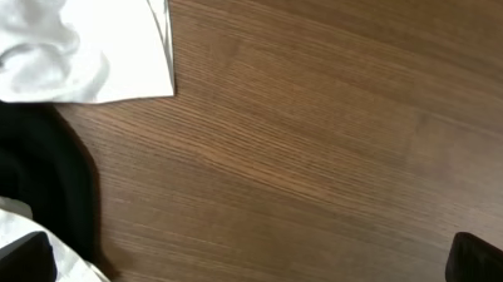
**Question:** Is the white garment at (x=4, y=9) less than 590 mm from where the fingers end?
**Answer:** Yes.

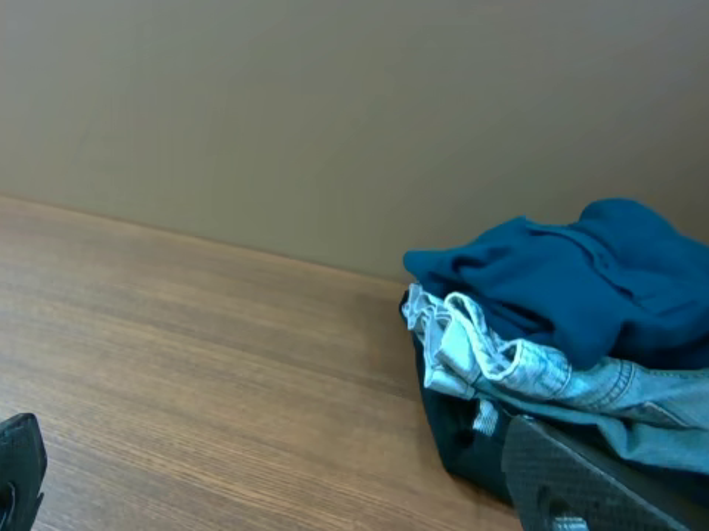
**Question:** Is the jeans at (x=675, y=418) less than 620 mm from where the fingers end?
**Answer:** Yes.

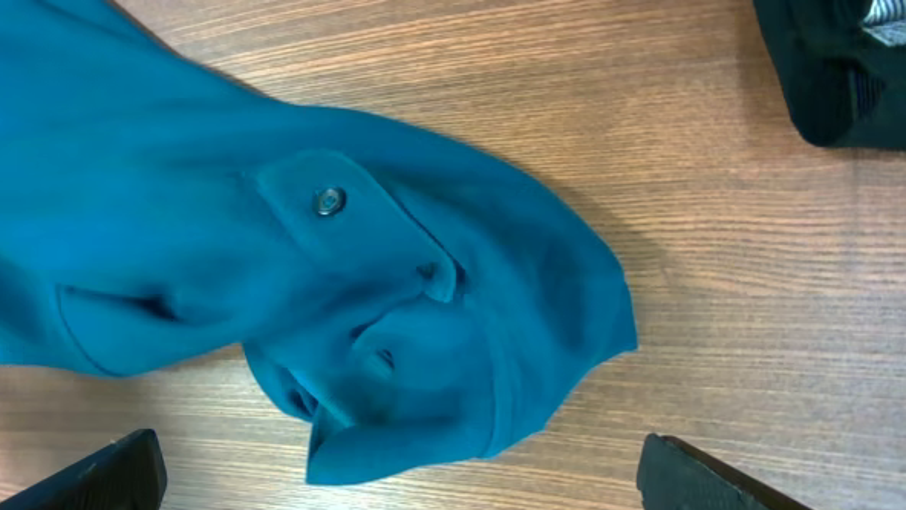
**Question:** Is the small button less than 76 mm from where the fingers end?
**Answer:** No.

